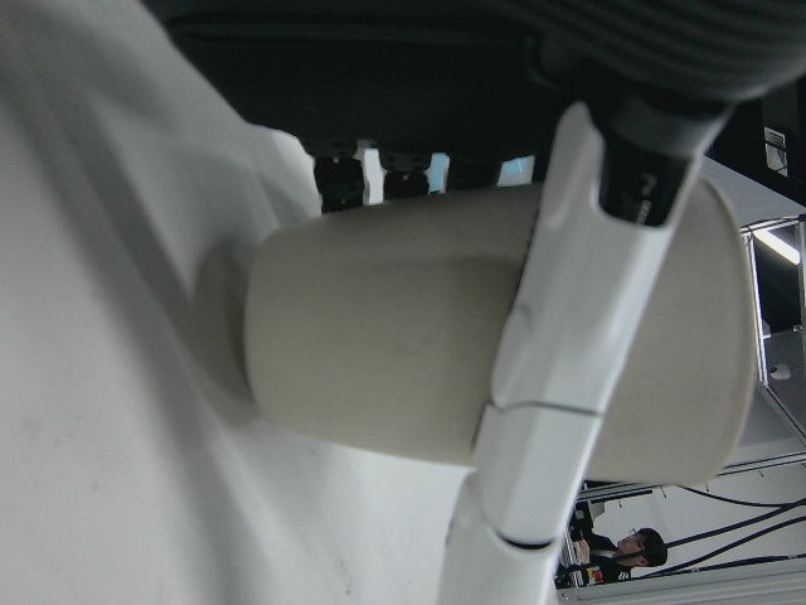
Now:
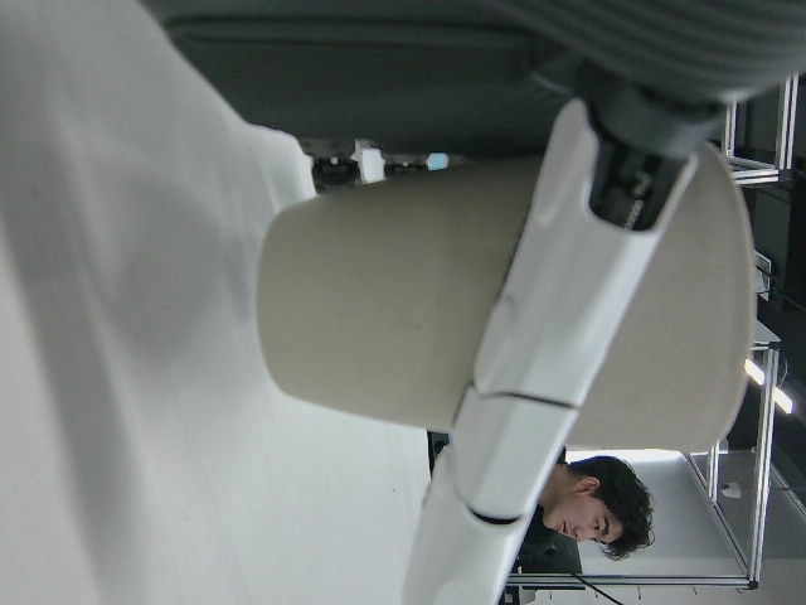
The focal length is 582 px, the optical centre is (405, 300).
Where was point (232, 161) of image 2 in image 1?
hidden
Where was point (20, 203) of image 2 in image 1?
[108, 162]
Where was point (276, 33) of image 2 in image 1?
on the gripper
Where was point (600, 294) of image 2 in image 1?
moved
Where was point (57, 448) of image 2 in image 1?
[196, 394]
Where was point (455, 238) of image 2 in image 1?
moved
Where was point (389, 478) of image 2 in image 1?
hidden
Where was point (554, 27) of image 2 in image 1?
on the gripper
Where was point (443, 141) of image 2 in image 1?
on the gripper
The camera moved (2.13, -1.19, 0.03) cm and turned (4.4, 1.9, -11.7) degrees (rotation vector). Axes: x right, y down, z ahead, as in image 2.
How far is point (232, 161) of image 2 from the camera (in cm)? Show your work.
Match in image 1: hidden, so can't triangulate
Estimated depth ≈ 22.2 cm
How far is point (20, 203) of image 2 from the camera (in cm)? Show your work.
Match in image 1: (108, 162)
Lens distortion: small
With the camera's turn undone = (108, 162) rotated by (-4.4, -1.9, 11.7) degrees = (119, 147)
Shift in x = 119 − 20 = 99 px
Pixels from centre = 119 − 405 = -286 px
Depth = (focal length × move right − pixels from centre × move ahead) ÷ shift = (582 × 2.13 − (-286) × 0.03) ÷ 99 = (1239.66 − (-8.58)) ÷ 99 = 1248.24 ÷ 99 = 12.6 cm
